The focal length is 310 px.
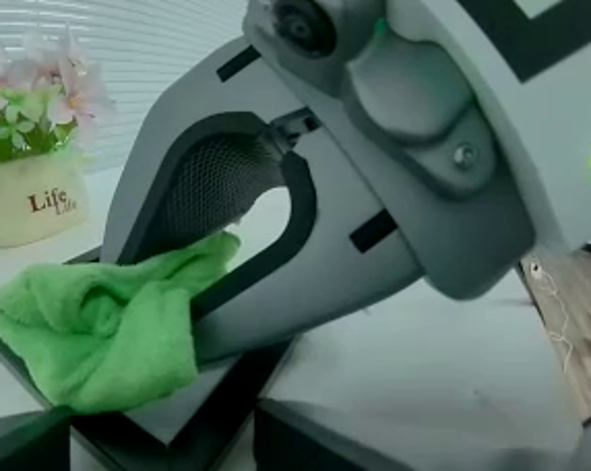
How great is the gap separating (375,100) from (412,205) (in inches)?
1.30

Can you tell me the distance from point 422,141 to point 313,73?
1.62 inches

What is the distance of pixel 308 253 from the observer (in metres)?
0.110

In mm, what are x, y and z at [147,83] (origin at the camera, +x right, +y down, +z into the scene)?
(-289, -337, 580)

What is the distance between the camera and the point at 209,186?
0.131 metres

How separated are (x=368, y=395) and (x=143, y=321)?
10.2 cm

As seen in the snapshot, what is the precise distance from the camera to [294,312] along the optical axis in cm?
11.0

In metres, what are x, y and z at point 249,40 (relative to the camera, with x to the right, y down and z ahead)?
(-0.013, -0.076, 0.112)

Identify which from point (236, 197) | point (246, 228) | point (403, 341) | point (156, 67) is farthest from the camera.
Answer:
point (156, 67)

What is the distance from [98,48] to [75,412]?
0.603 metres

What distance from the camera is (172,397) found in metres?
0.100

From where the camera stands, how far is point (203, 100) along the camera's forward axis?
0.113 meters

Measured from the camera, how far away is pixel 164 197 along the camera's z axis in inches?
4.47

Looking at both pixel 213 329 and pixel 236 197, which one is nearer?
pixel 213 329

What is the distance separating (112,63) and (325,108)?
0.572 metres

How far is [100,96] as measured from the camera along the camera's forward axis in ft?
0.664

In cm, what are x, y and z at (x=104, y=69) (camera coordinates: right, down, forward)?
(-32.0, -32.0, 45.9)

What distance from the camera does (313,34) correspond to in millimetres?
87

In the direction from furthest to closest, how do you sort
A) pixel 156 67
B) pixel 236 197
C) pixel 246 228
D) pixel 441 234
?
1. pixel 156 67
2. pixel 246 228
3. pixel 236 197
4. pixel 441 234

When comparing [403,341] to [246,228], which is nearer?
[403,341]

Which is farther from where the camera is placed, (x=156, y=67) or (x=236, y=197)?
(x=156, y=67)

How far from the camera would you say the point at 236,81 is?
0.113m

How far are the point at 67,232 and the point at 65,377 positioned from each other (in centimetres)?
20.4
